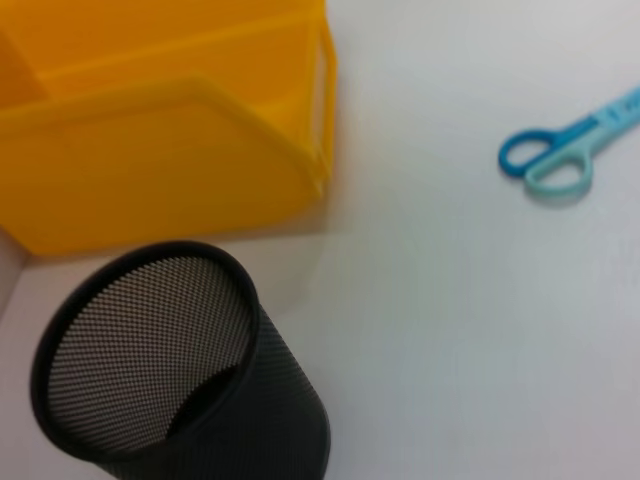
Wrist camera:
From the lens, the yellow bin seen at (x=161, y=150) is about 31 cm away.
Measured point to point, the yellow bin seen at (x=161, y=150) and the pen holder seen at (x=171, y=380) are 11 cm apart.
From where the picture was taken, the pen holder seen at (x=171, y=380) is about 28 cm away.
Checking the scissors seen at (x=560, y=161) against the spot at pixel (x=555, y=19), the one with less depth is the scissors seen at (x=560, y=161).
